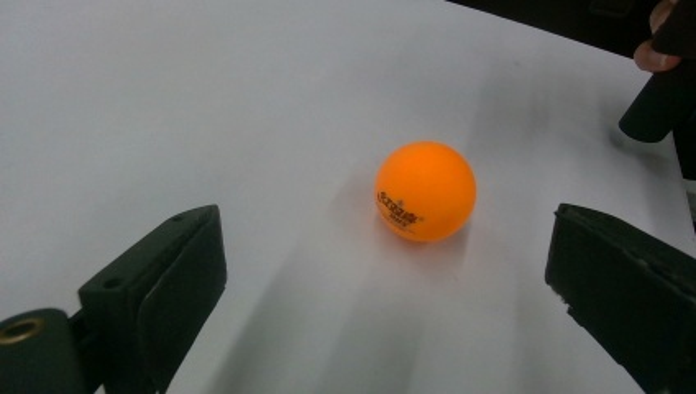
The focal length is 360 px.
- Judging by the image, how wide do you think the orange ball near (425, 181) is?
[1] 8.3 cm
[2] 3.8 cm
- 2
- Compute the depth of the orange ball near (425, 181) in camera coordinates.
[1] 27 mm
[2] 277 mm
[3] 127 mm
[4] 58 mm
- 3
